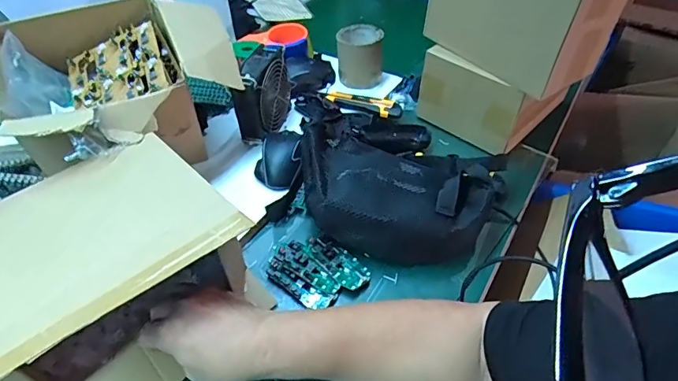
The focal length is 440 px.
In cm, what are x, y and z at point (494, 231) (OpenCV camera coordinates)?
(21.3, 5.7, 60.6)

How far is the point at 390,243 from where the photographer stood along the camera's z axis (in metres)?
0.545

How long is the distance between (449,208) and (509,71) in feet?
1.133

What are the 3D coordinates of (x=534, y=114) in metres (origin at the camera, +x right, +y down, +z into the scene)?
(0.278, -0.108, 0.632)

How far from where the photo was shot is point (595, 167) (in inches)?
49.18

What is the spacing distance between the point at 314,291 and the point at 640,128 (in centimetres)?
106.8

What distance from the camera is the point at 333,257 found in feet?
1.833

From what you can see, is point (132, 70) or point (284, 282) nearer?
point (284, 282)

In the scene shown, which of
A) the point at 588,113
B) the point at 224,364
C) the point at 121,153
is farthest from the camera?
the point at 588,113

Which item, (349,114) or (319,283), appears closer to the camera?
(319,283)

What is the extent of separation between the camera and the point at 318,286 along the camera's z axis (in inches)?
20.88

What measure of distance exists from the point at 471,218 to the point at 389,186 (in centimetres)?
11.3

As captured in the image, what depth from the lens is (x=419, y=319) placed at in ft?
1.387

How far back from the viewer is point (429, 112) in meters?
0.735

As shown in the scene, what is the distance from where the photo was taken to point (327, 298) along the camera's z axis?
0.522 meters

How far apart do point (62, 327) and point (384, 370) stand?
0.270m

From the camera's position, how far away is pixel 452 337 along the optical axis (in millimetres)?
413

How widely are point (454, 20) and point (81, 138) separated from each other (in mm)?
520

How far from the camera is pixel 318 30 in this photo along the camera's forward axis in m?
1.119

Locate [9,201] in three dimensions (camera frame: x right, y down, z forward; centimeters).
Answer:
(-33.8, 1.2, 45.5)

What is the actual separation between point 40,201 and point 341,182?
0.332m

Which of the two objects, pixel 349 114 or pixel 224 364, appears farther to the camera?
pixel 349 114

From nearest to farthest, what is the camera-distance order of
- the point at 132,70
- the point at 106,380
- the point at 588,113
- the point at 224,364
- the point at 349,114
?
the point at 224,364 < the point at 106,380 < the point at 132,70 < the point at 349,114 < the point at 588,113
